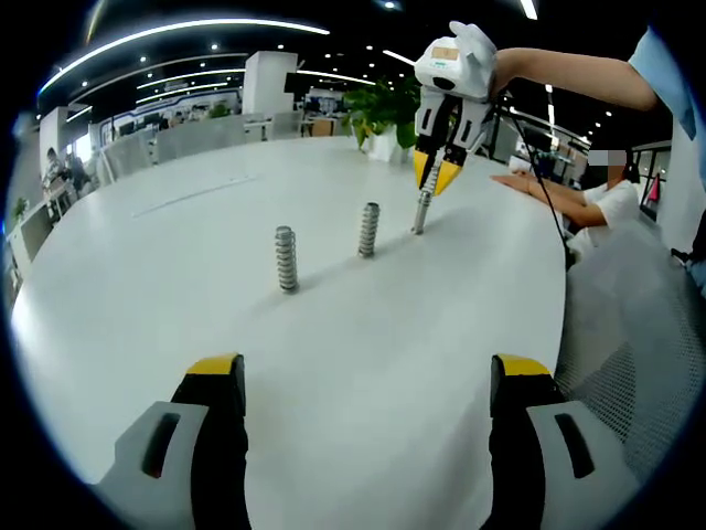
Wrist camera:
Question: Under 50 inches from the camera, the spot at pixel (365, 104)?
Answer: yes

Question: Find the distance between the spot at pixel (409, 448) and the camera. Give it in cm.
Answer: 9.8 centimetres

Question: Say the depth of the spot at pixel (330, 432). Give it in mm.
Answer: 105 millimetres

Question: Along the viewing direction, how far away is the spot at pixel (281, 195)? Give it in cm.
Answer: 37.2 centimetres

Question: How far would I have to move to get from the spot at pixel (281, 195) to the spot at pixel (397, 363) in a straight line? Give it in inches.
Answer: 13.0 inches

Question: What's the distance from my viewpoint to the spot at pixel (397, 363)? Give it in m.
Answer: 0.149 metres

